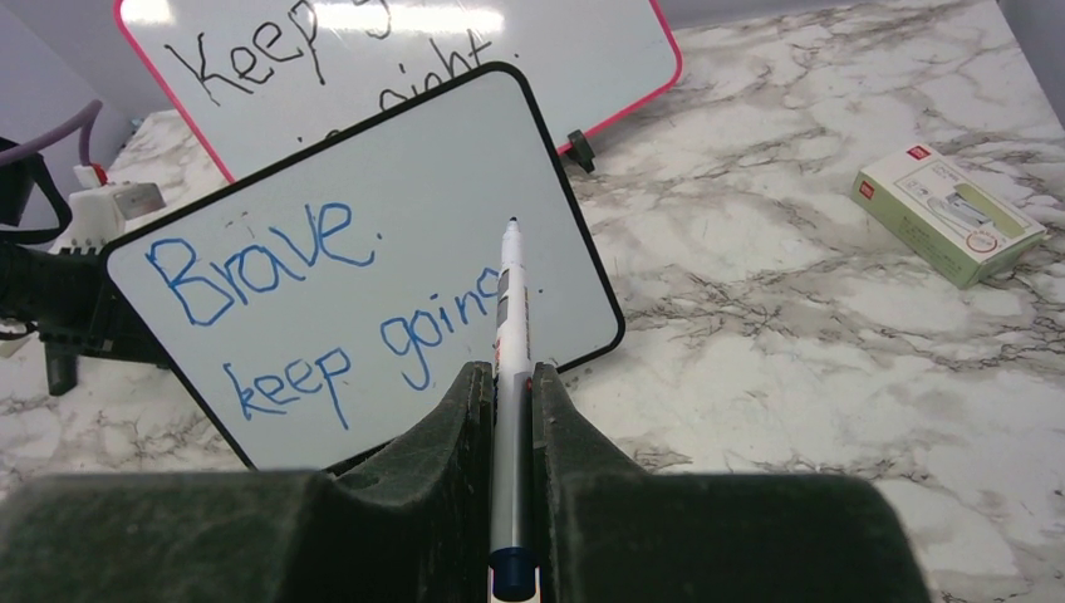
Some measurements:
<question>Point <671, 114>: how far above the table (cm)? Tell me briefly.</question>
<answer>It's 0.0cm up.</answer>
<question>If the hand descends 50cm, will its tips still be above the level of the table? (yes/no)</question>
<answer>No</answer>
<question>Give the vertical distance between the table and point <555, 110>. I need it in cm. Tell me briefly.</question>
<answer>Its height is 5.9cm.</answer>
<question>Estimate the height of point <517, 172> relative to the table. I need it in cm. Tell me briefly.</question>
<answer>It's 14.6cm up.</answer>
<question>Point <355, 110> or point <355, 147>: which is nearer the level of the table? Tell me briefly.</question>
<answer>It's point <355, 110>.</answer>
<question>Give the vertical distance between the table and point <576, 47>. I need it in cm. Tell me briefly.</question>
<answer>Its height is 9.0cm.</answer>
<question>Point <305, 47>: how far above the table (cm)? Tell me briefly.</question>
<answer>It's 16.4cm up.</answer>
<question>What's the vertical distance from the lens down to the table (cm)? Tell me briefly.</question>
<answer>The camera is at 38.2cm.</answer>
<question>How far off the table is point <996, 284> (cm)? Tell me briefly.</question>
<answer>It's 0.0cm up.</answer>
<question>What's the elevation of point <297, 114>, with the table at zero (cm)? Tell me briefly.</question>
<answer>It's 13.0cm up.</answer>
